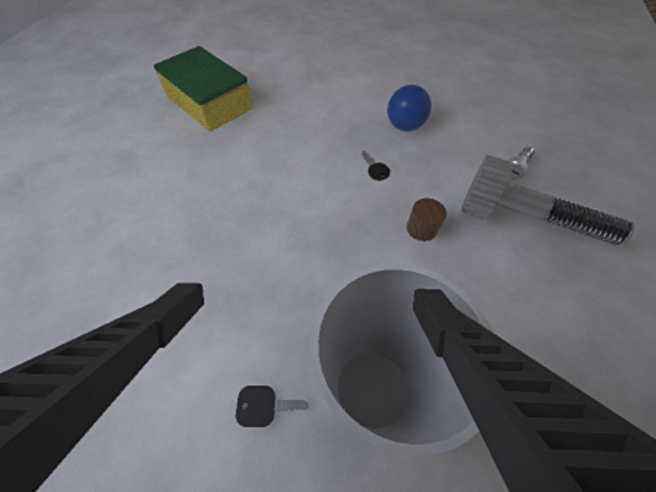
**Question:** Range to the sponge @ (205, 87)?
1: 0.502 meters
2: 0.790 meters
3: 0.319 meters
**Answer:** 3: 0.319 meters

**Question:** depth check: the ball @ (409, 108) vs the cylinder @ (426, 219), which is farther
1: the ball
2: the cylinder
**Answer:** 1: the ball

**Question:** Verify: the point at (390, 74) has smaller depth from the camera than the point at (186, 371).
1: No
2: Yes
**Answer:** 1: No

**Question:** Distance between the point at (383, 305) and the ball @ (409, 108) please
1: 0.466 meters
2: 2.106 meters
3: 0.991 meters
4: 0.220 meters
**Answer:** 4: 0.220 meters

**Question:** Tell me the distance from the camera to the key @ (262, 406).
1: 0.123 meters
2: 0.195 meters
**Answer:** 2: 0.195 meters

**Question:** What distance separates the bolt @ (538, 205) from the camera?
1: 0.247 meters
2: 0.118 meters
3: 0.027 meters
4: 0.056 meters
**Answer:** 1: 0.247 meters

**Question:** Does the point at (586, 135) lie farther from the camera than the point at (357, 28)?
1: Yes
2: No
**Answer:** 2: No

